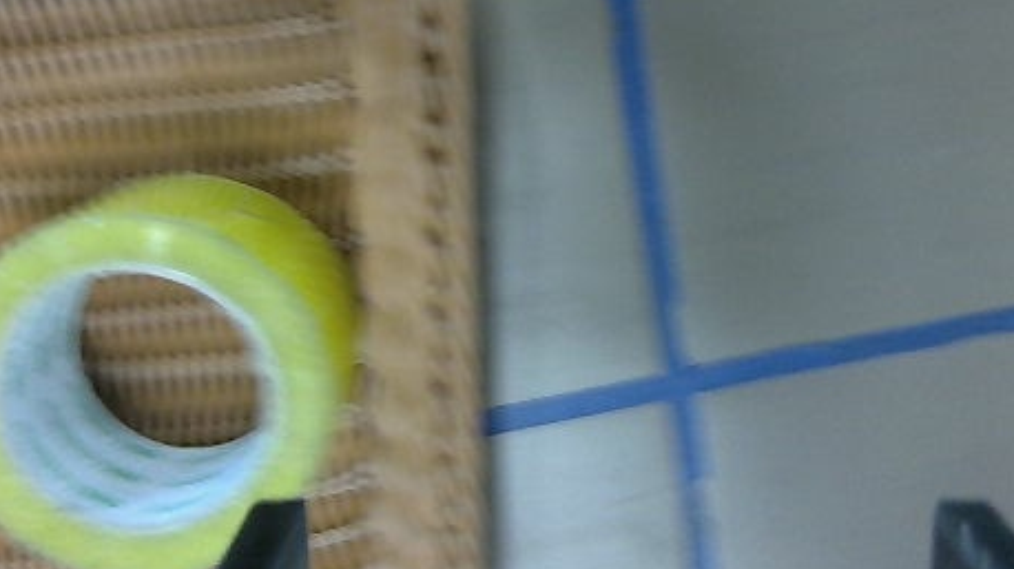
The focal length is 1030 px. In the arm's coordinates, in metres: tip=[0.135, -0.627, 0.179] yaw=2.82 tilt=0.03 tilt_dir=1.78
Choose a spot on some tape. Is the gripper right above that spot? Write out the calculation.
Tape: at (116, 505)
Where the gripper would land: (566, 252)
Offset right in the image ≈ -0.137 m
Offset up in the image ≈ -0.064 m
Image right, in the arm's axes = (cos(yaw), sin(yaw)) = (cos(2.82), sin(2.82)) = (-0.949, 0.316)
Image up, in the arm's axes = (-sin(yaw), cos(yaw)) = (-0.316, -0.949)
Move = offset right * image right + offset up * image up = -0.137 * (-0.949, 0.316) + (-0.064) * (-0.316, -0.949) = (0.150, 0.017) m
Target = tip + move = (0.135, -0.627) + (0.150, 0.017) = (0.285, -0.610) m
Distance to move = sqrt(0.150^2 + 0.017^2) = 0.151 m
Lined up (within 0.02 m)? 0.151 >= 0.02, so no
